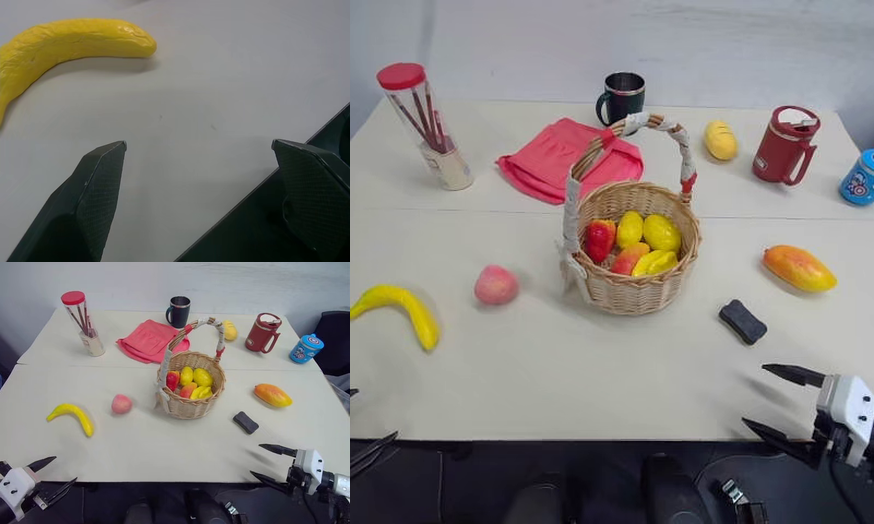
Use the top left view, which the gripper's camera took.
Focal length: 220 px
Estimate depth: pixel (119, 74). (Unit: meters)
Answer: 0.170 m
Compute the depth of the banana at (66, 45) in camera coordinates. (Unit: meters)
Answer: 0.167 m
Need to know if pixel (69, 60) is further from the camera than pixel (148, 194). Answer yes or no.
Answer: yes
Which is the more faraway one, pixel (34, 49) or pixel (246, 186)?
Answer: pixel (34, 49)
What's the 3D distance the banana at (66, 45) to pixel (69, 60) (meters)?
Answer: 0.019 m
